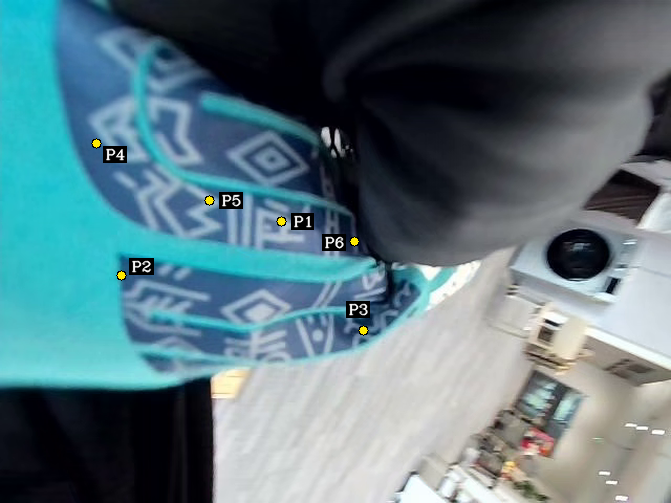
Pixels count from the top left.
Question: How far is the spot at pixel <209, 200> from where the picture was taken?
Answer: 5.7 cm.

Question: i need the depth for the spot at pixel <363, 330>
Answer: 7.8 cm.

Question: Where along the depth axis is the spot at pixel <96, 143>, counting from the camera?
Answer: 5.1 cm.

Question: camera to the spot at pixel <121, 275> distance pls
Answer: 5.8 cm.

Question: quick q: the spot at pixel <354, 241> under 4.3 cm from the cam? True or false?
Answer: False.

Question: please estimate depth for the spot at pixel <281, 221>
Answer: 6.2 cm.

